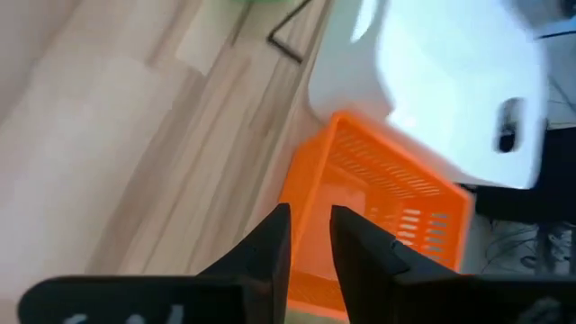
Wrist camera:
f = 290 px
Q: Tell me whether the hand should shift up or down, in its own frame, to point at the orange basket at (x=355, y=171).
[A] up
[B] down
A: [B] down
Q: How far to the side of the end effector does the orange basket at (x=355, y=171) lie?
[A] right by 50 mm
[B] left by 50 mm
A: [A] right by 50 mm
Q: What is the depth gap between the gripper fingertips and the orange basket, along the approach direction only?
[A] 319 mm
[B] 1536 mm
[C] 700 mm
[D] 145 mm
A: [D] 145 mm
